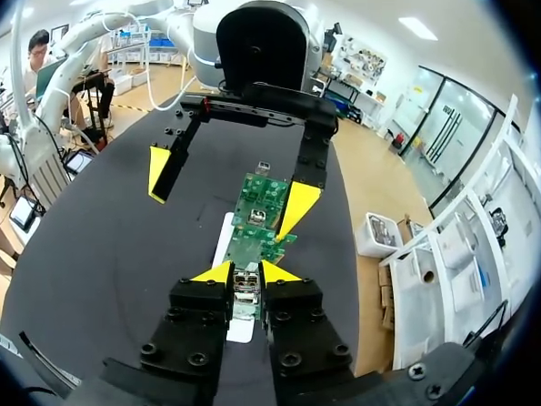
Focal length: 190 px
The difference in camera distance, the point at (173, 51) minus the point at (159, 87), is 0.53 m.
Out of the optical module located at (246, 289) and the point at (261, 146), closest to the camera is the optical module located at (246, 289).
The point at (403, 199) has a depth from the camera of 2.17 m.
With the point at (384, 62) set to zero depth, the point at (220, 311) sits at -2.58 m.
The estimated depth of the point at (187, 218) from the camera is 0.33 m.
